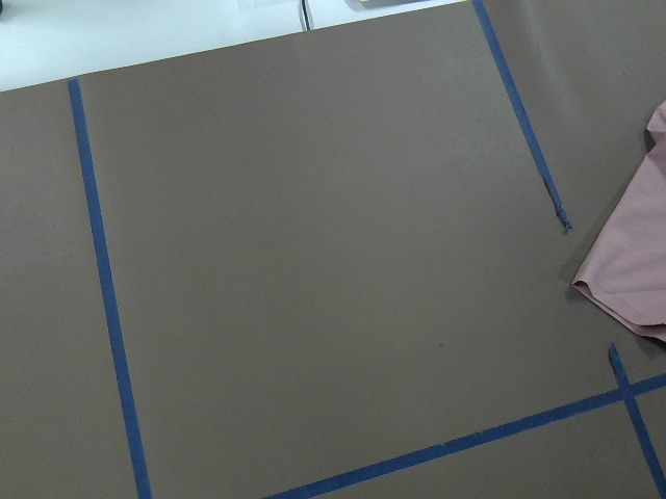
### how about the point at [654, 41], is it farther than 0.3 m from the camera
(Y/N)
Y

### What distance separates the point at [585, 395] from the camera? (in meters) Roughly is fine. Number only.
0.41

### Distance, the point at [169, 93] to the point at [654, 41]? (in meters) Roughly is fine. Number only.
0.49

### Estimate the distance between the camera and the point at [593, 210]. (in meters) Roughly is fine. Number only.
0.45

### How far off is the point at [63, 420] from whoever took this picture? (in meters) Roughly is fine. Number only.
0.38

